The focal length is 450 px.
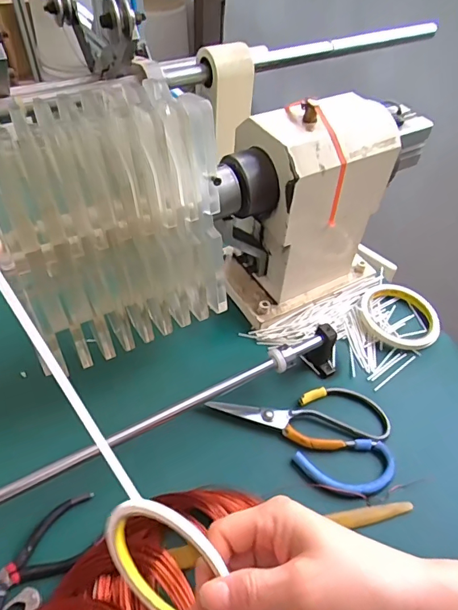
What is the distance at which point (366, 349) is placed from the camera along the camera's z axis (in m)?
0.51

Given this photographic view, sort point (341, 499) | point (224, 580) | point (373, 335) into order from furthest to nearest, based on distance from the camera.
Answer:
point (373, 335) → point (341, 499) → point (224, 580)

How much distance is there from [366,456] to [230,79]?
0.43 meters

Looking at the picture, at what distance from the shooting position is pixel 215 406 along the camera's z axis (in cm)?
43.7

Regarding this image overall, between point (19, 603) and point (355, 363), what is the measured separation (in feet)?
1.22

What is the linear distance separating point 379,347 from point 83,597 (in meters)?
0.37

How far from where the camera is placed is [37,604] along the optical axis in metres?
0.33

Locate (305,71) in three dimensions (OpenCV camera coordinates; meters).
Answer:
(0.225, -0.686, 1.312)

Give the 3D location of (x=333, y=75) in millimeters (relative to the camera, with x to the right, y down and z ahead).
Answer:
(296, -653, 1268)

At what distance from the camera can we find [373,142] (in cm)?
42.2

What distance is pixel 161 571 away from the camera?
0.32 m

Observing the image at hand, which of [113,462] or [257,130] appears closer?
[113,462]

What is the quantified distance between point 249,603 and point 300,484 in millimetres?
203

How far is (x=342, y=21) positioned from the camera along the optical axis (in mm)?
1119

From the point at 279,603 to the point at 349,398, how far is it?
0.886ft

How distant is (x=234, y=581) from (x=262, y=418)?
21.2 cm

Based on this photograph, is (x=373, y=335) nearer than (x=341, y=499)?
No

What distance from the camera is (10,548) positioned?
0.34m

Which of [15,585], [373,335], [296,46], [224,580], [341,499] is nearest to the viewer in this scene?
[224,580]

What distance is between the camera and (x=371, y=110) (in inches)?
17.81

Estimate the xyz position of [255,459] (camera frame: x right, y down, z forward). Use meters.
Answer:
(0.026, 0.148, 0.430)

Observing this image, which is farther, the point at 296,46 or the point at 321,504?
the point at 296,46

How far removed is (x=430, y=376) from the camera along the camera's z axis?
493 millimetres
